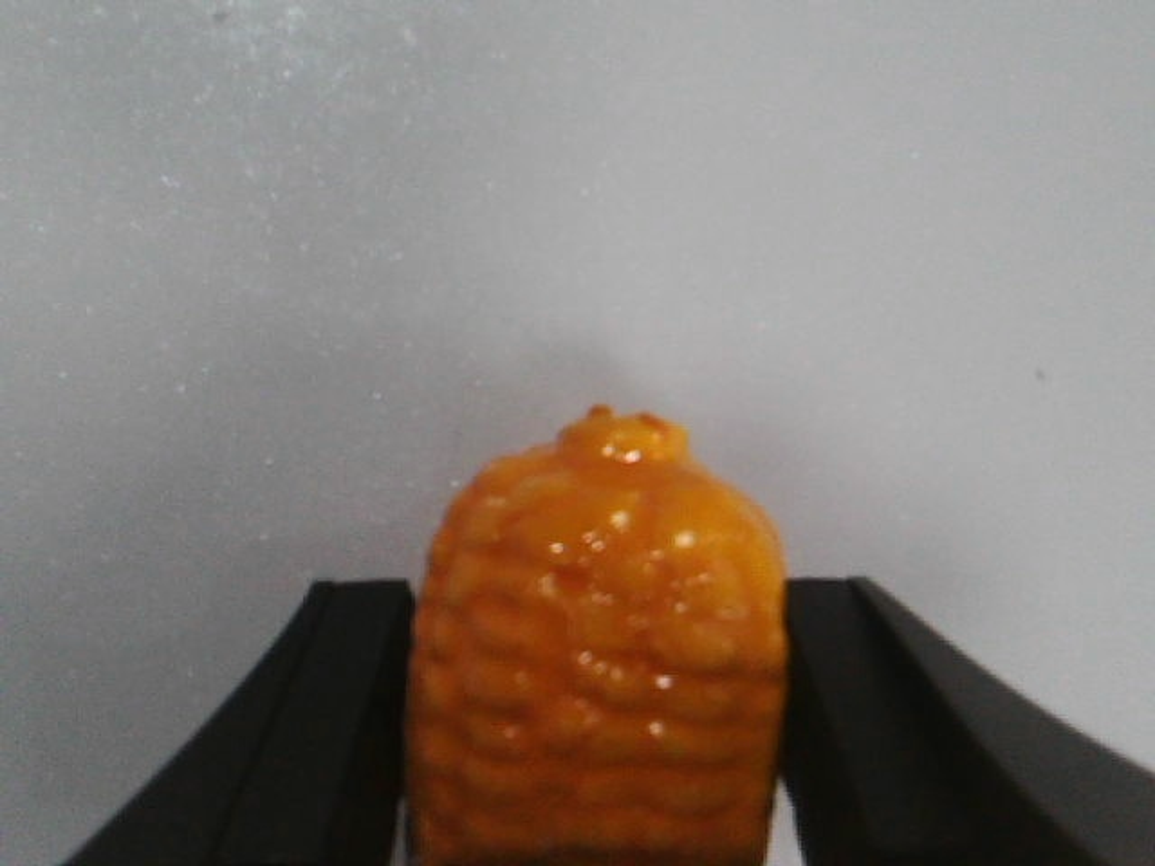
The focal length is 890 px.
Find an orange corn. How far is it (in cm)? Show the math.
Pixel: (600, 668)
Edges: (415, 635), (785, 635)
Span in the image = 785 − 415 = 370 px
Actual span ≈ 4.0 cm
Distance = focal length × actual span ÷ span in the image = 890 × 4.0 ÷ 370 = 9.6 cm
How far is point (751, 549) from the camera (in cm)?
9.6
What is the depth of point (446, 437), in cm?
13.2
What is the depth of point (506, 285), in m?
0.134
